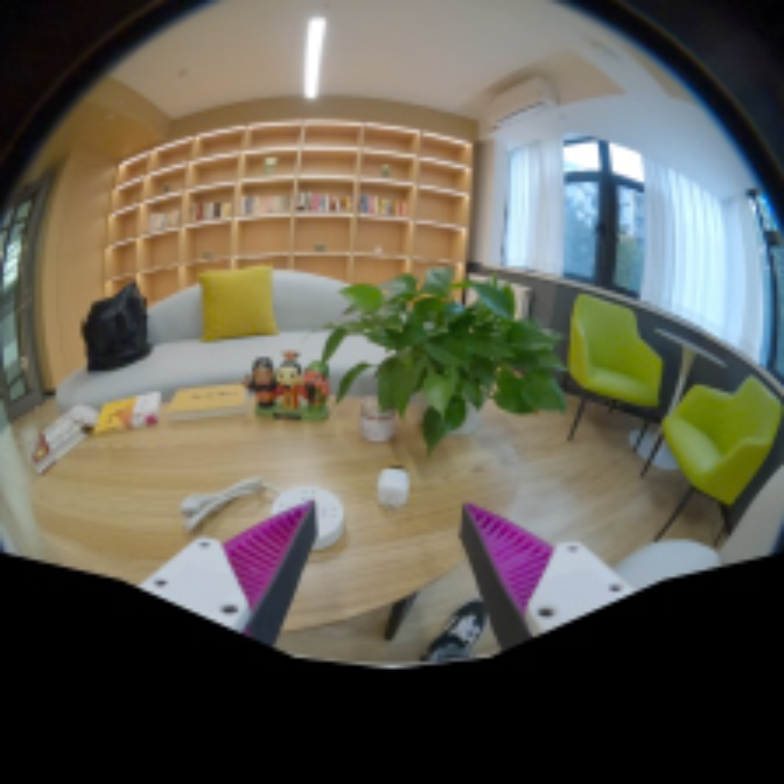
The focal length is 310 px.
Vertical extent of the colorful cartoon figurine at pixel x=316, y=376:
0.11 m.
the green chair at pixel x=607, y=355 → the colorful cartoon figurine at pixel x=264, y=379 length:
1.97 m.
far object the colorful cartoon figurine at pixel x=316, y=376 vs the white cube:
The colorful cartoon figurine.
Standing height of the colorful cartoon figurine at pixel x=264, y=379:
0.11 m.
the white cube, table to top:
0.06 m.
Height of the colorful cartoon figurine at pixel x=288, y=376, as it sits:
0.13 m.
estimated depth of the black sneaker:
0.55 m.
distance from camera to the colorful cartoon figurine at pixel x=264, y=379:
0.63 m.
